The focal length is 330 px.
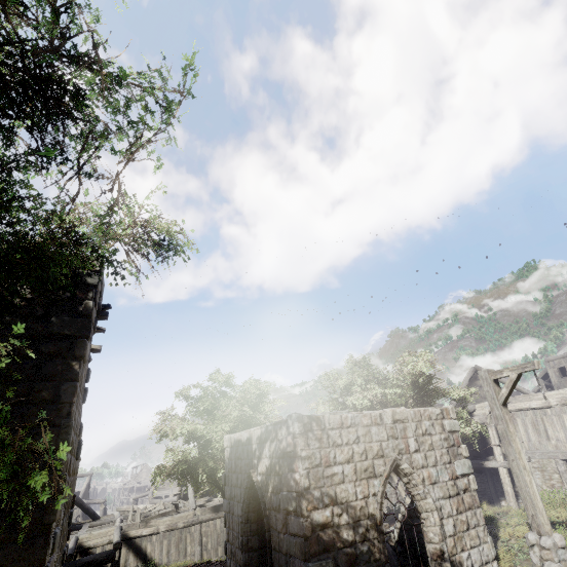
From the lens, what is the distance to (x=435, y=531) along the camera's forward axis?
27.6 ft

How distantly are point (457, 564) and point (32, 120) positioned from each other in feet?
40.5

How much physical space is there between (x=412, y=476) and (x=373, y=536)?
1.98 m

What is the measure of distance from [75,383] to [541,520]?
33.5 ft

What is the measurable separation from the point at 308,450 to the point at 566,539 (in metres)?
8.31

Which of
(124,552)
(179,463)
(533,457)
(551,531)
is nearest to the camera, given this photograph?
(551,531)

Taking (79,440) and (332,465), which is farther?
(79,440)

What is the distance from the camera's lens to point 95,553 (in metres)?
19.6

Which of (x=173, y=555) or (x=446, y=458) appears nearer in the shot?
(x=446, y=458)

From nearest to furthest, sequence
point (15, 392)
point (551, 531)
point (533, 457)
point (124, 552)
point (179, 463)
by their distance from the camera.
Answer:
1. point (15, 392)
2. point (551, 531)
3. point (179, 463)
4. point (533, 457)
5. point (124, 552)

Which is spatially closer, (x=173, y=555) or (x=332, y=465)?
(x=332, y=465)

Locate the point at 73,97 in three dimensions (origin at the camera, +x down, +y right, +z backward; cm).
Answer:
(-161, -181, -297)

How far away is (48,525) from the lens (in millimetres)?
5509

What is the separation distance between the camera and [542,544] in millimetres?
6540

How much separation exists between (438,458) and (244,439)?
607 cm

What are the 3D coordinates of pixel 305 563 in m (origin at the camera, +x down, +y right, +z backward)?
(6.00, 0.49, -6.87)

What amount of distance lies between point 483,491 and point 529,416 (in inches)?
222

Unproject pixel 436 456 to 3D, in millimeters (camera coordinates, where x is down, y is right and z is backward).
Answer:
(5187, 4581, -9508)

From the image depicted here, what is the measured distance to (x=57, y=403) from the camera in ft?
20.7

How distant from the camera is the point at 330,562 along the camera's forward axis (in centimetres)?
696

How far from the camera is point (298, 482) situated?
7581mm

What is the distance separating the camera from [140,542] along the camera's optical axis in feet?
67.5

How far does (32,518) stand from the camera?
215 inches
